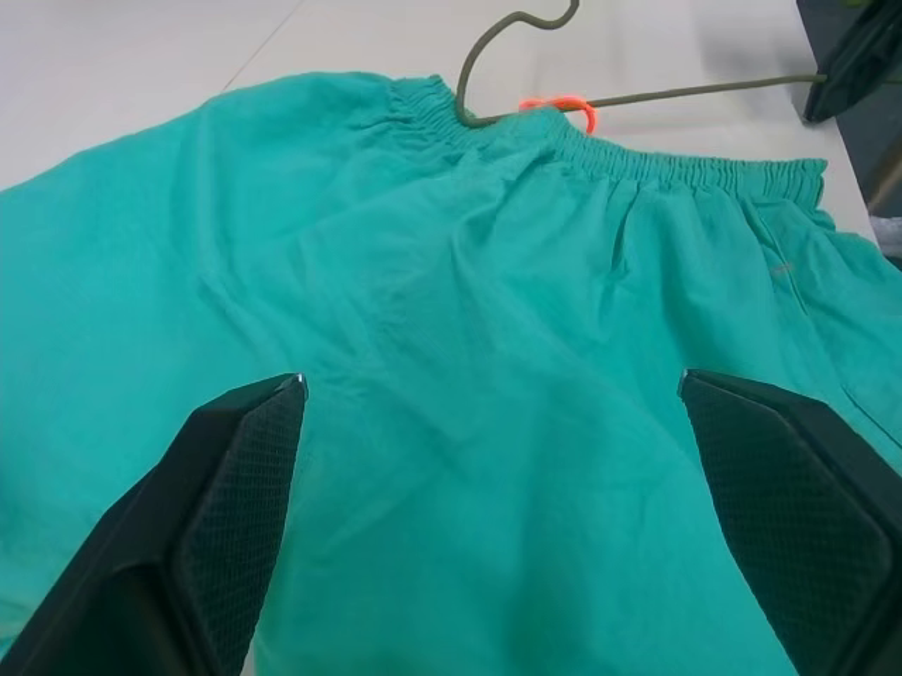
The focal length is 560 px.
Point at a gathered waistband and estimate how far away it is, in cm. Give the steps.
Position in the image: (420, 97)
Opposite edges: (395, 101), (821, 194)
Size in the image = √((821 - 395)² + (194 - 101)²) = 436 px
Real size ≈ 21.7 cm
Depth = focal length · real size / size in the image = 560 · 21.7 / 436 = 27.9 cm
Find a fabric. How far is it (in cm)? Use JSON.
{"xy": [493, 299], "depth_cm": 22.3}
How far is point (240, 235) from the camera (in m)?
0.248
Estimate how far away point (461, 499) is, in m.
0.173
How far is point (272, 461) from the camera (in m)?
0.087
